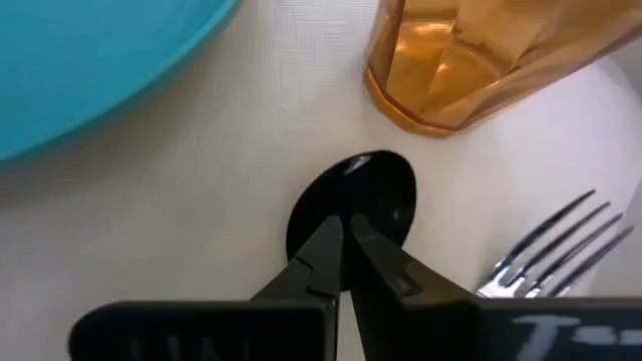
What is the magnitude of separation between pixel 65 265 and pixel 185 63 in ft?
0.253

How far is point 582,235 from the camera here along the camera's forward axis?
0.449 feet

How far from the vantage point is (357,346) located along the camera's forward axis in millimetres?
112

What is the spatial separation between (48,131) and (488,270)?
0.480ft

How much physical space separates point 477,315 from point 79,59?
0.515 feet

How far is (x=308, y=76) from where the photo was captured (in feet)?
0.464

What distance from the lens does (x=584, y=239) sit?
0.136 m

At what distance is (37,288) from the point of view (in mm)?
103

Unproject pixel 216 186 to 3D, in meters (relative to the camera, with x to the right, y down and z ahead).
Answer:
(-0.039, 0.001, 0.121)

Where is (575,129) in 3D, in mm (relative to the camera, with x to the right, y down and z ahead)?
(121, -25, 154)

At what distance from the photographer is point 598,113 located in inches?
6.25

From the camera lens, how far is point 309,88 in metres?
0.140

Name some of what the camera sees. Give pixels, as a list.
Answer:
- handle [349,223]

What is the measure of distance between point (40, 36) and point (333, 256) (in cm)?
14.4

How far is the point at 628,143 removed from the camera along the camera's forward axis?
156 mm

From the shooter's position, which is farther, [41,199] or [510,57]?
[41,199]

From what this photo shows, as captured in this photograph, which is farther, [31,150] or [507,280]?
[507,280]

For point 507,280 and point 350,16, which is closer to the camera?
point 507,280
